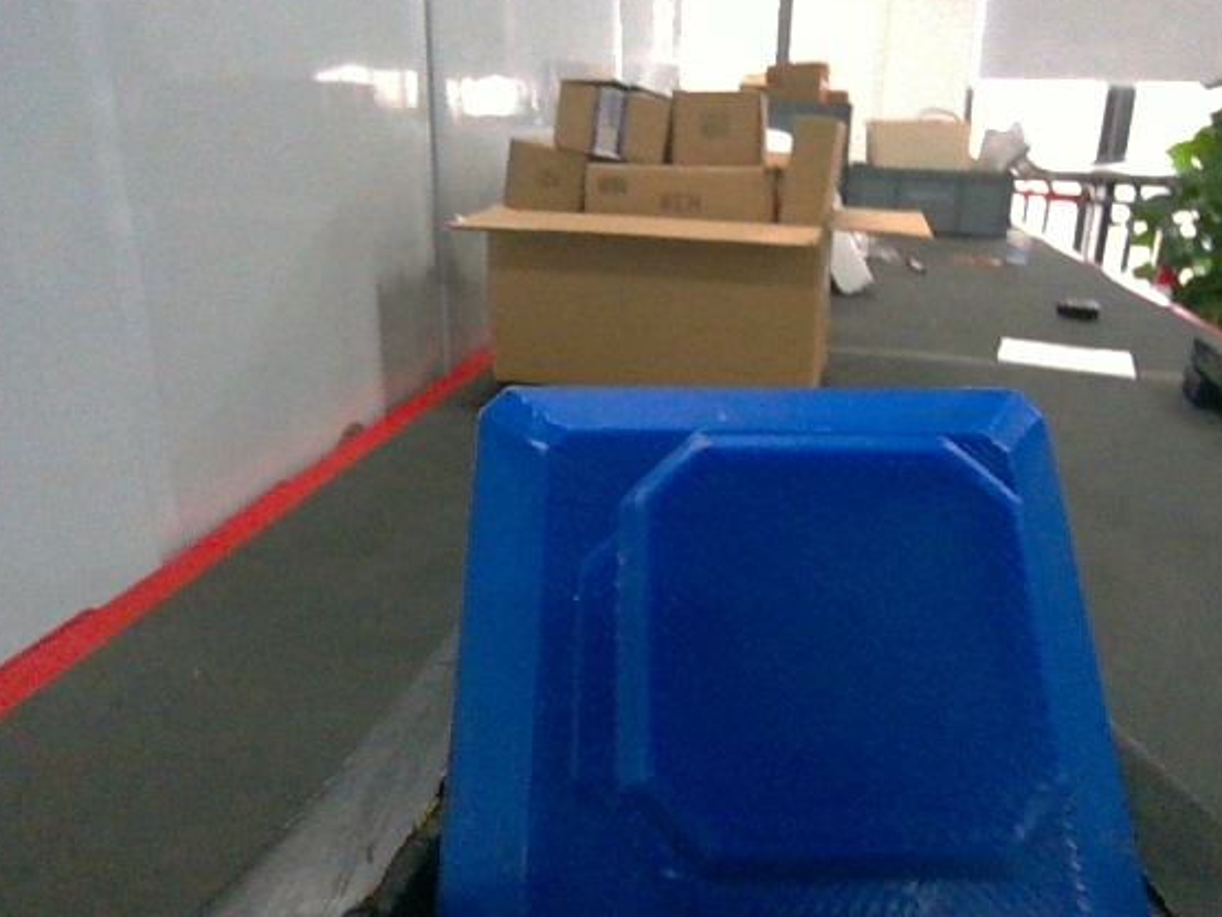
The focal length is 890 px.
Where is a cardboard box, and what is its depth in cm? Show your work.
Pixel: (717, 126)
Endpoints: (673, 128), (763, 128)
Apparent span = 763 − 673 = 90 px
Actual span ≈ 12.1 cm
Distance from the camera = focal length × actual span ÷ apparent span = 890 × 12.1 ÷ 90 = 119.7 cm
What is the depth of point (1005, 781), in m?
0.063
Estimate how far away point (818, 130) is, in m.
1.125
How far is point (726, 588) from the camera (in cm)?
6.4
